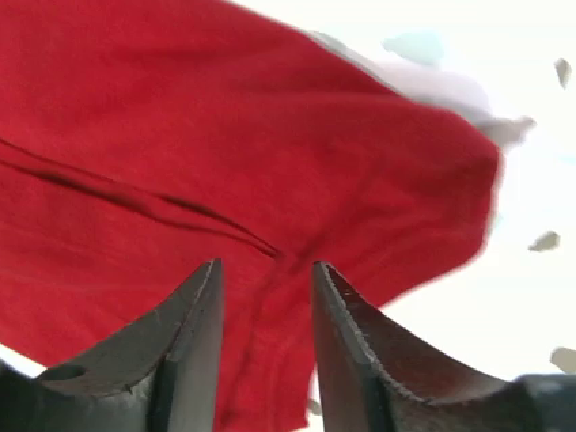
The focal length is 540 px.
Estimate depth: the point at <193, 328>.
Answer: 94 millimetres.
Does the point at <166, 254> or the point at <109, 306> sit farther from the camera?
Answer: The point at <109, 306>.
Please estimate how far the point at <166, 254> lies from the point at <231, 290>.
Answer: 33 millimetres.
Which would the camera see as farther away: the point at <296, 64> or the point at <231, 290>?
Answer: The point at <231, 290>.
